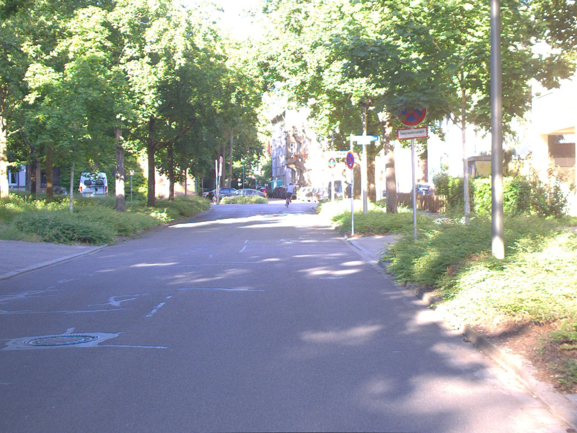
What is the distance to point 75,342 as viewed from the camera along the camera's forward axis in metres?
12.5

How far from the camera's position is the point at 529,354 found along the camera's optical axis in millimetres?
10520

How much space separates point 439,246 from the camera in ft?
63.9

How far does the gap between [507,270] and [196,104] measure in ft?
150

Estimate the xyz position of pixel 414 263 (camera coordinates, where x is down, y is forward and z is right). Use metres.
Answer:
(0.74, 19.77, 2.02)

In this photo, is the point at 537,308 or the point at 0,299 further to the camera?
the point at 0,299

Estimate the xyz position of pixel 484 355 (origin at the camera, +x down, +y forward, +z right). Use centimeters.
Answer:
(129, 1155, 183)

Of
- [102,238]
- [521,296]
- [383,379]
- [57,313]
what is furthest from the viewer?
[102,238]

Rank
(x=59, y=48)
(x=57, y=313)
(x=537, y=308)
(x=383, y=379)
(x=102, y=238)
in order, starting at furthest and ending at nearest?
(x=59, y=48) > (x=102, y=238) > (x=57, y=313) > (x=537, y=308) > (x=383, y=379)

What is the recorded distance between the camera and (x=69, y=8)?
4849cm

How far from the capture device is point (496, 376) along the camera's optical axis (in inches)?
402

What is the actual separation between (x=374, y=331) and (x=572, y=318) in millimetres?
2404

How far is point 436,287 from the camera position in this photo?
1771 centimetres

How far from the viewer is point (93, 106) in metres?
38.0

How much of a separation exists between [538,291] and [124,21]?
124 feet

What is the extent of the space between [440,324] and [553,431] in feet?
19.4

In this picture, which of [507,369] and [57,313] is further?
[57,313]

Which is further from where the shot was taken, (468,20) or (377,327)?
(468,20)

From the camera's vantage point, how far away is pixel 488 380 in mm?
10028

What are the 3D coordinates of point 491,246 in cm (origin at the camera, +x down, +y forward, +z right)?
(43, 1767, 291)

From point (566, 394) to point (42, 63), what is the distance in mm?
37721

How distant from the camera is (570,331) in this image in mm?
11061

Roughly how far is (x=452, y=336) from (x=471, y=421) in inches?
177
